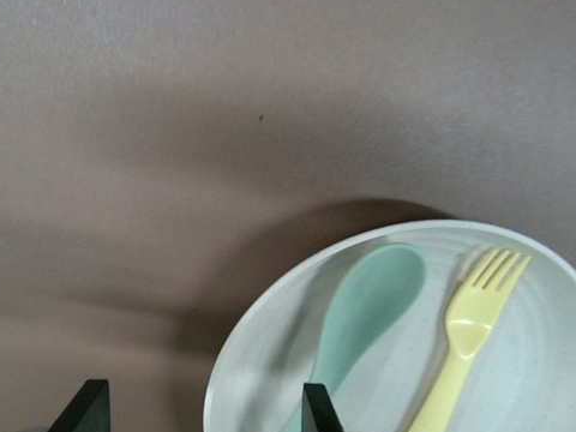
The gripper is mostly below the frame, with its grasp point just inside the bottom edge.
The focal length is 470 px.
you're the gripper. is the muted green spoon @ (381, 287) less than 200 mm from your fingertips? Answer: Yep
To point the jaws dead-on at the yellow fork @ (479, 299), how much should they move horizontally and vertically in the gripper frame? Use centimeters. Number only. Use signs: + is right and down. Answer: [+13.2, -2.9]
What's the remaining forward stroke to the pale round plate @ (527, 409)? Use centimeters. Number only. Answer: 9.1
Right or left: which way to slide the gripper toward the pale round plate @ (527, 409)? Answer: right
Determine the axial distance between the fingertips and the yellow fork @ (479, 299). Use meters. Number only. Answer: 0.068
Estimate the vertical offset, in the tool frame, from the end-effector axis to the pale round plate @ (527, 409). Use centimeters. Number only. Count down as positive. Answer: +3.9
